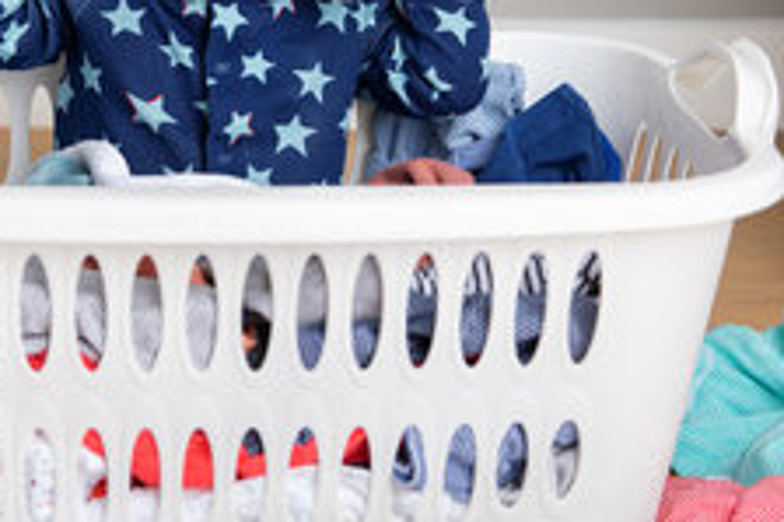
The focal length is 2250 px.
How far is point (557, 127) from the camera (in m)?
1.486
